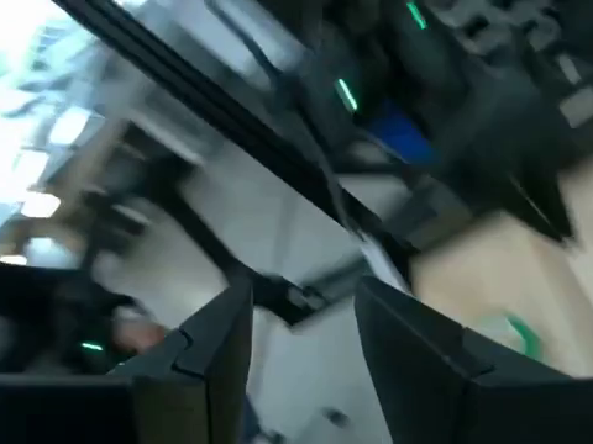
Prompt: Give me the depth of pixel (581, 168).
Response: 503 mm or so.

Prompt: In the actual world, pixel (458, 316) is how far from pixel (503, 289)?
Response: I get 62 mm.

Prompt: Where along the depth axis is pixel (0, 33), counting from the camera?
Response: Close to 3094 mm.

Prompt: Give the depth of pixel (224, 419) relative to the camera.
Response: Somewhere near 68 mm.

Prompt: What's the camera's distance to pixel (458, 316)?
Response: Close to 512 mm.

